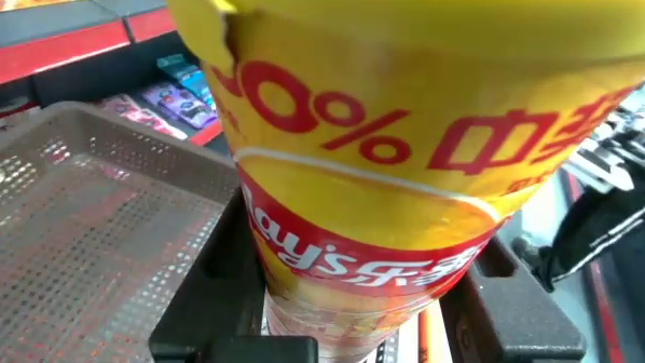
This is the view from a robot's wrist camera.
Estimate how far from the lens point (45,11) is. -> 52.5 centimetres
Point (107,147) vs point (616,166): is the first one farther from the camera? Reply YES or NO. -> NO
Under 20 centimetres from the camera, point (133,280)? Reply YES or NO. -> NO
Which sits in front relative to the camera, point (51,122) or point (126,354)? -> Point (126,354)
Quick one: depth of point (36,203)? -> 48.9 centimetres
